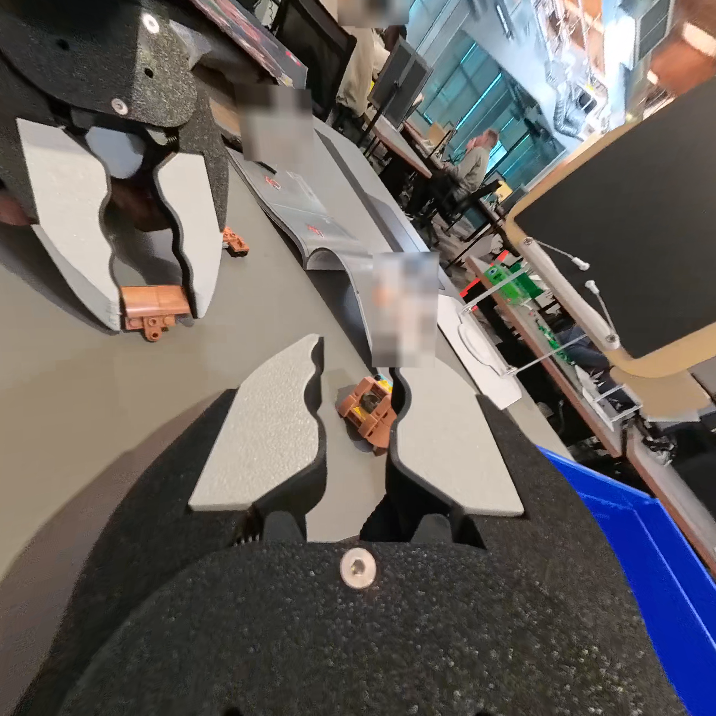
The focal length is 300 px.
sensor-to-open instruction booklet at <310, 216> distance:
39 cm
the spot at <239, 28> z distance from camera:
41 cm
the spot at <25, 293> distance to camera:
16 cm
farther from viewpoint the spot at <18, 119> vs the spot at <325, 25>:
the spot at <325, 25>
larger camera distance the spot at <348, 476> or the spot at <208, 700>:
the spot at <348, 476>
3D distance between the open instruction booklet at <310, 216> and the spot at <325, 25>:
202 cm
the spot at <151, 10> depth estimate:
14 cm
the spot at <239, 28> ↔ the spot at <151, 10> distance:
40 cm
